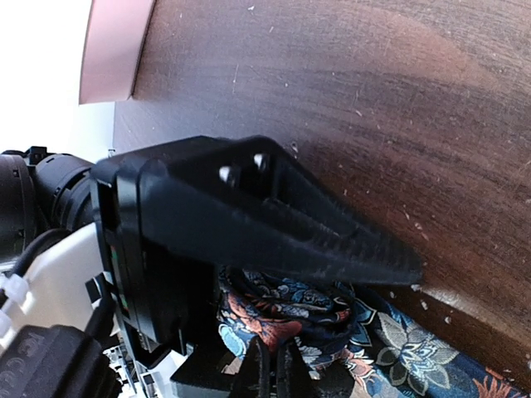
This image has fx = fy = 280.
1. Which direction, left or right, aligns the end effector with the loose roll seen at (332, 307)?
For the loose roll seen at (332, 307), it's right.
